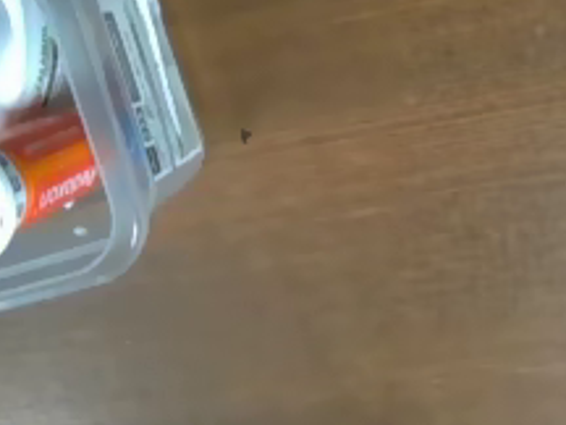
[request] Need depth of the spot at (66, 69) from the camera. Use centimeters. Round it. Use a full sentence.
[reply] Seen from the camera, the spot at (66, 69) lies at a depth of 25 cm.
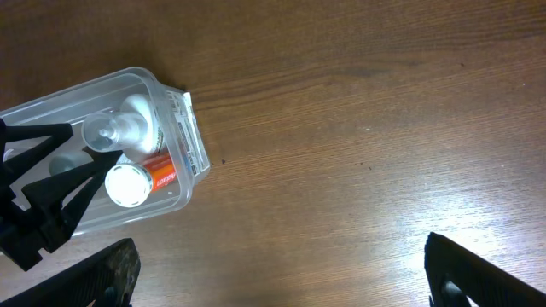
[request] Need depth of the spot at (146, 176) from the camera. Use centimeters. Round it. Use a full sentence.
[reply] Seen from the camera, the spot at (146, 176) lies at a depth of 21 cm.
